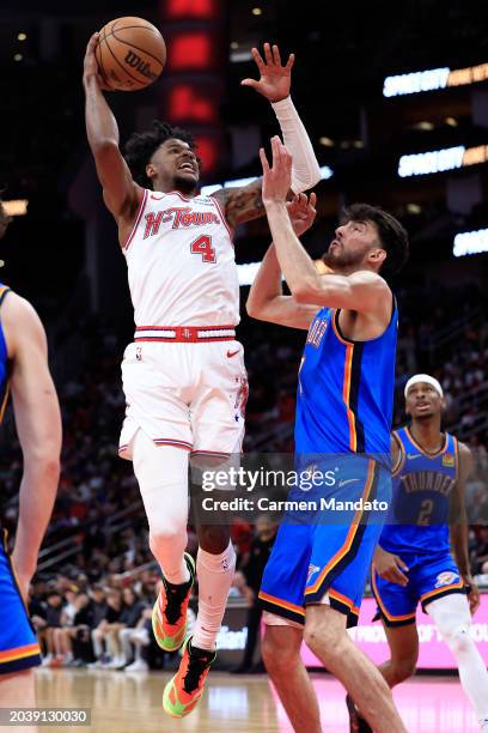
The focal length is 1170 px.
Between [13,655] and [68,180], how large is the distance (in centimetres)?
3437

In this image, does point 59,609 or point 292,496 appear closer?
point 292,496

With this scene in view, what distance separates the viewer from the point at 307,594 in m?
5.64

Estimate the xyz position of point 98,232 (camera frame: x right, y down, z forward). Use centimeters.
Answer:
(-461, -423, 3725)

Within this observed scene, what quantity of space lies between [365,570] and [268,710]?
5311 millimetres

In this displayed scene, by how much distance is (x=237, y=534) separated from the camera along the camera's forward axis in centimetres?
1983

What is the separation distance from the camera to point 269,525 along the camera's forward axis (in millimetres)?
15297

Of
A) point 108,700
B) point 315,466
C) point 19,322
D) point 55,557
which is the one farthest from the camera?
point 55,557

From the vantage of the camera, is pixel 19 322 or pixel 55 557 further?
pixel 55 557

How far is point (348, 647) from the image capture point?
217 inches

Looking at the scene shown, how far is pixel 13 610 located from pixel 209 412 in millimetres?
3048

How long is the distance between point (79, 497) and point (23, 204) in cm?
1506

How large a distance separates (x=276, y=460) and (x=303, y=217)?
26.3 ft

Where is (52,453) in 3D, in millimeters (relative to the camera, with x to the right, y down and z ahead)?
(-601, 272, 3674)

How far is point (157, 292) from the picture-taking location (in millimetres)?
6645

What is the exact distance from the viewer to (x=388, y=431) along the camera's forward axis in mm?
6203

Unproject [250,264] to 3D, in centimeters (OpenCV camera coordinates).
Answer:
(18, -277, 3181)

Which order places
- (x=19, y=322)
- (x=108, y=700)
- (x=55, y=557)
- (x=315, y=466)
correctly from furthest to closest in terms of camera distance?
(x=55, y=557), (x=108, y=700), (x=315, y=466), (x=19, y=322)

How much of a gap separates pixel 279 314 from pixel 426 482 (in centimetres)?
248

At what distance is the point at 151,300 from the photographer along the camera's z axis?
667 cm

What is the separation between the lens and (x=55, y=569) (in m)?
24.3

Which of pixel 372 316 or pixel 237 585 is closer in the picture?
pixel 372 316

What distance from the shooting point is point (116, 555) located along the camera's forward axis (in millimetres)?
21984
